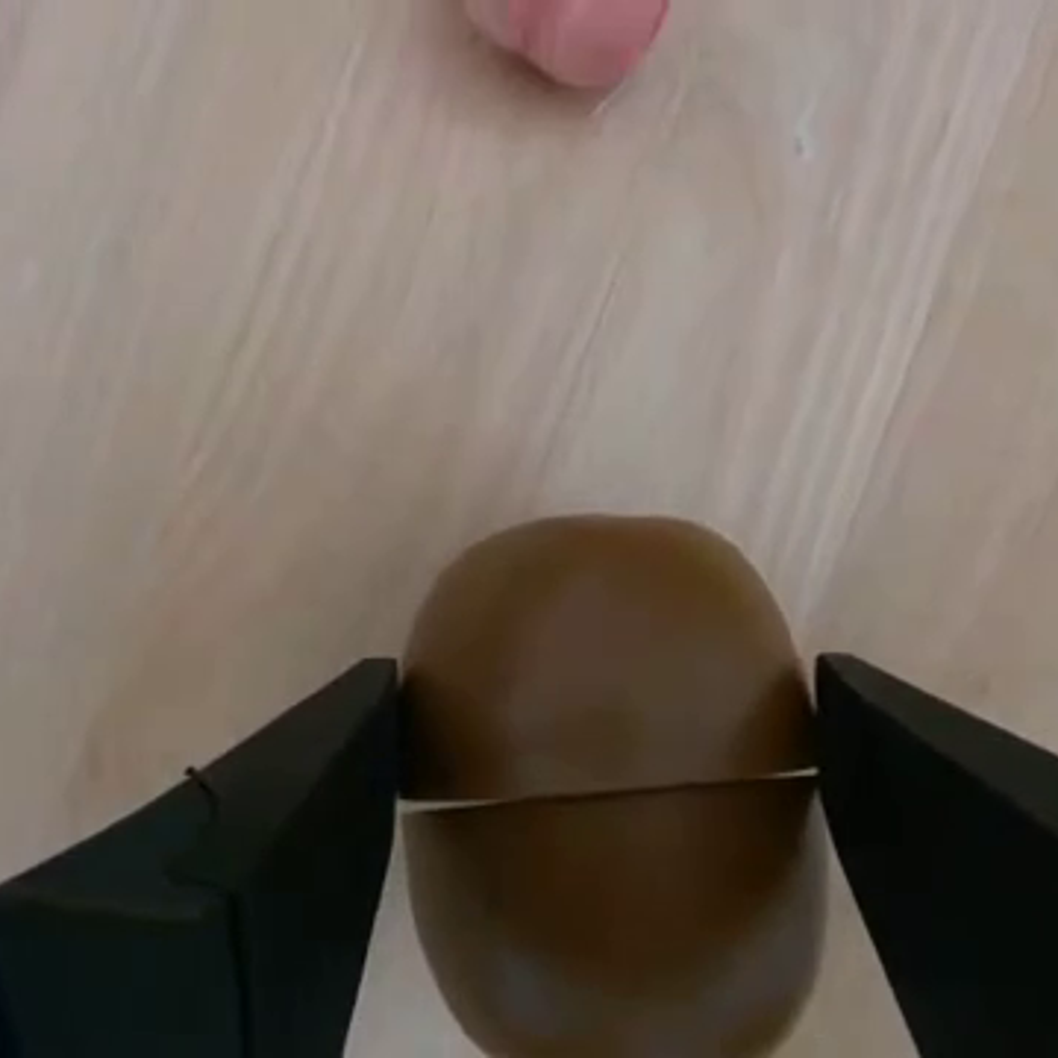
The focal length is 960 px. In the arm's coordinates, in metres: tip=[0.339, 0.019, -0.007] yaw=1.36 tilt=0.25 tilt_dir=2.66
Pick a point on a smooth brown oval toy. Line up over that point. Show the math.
Smooth brown oval toy: at (601, 768)
Where the gripper would land: (599, 697)
Error right in the picture ≈ -0.004 m
Error up in the picture ≈ 0.000 m
Picture right, in the arm's axes = (cos(yaw), sin(yaw)) = (cos(1.36), sin(1.36)) = (0.209, 0.978)
Picture up, in the arm's axes = (-sin(yaw), cos(yaw)) = (-0.978, 0.209)
Move = error right · picture right + error up · picture up = -0.004 · (0.209, 0.978) + 0.000 · (-0.978, 0.209) = (-0.001, -0.004) m
Target = tip + move = (0.339, 0.019) + (-0.001, -0.004) = (0.338, 0.015) m
Distance to move = √((-0.001)² + (-0.004)²) = 0.004 m
Lined up before the move (within 0.02 m)? 0.004 < 0.02, so yes
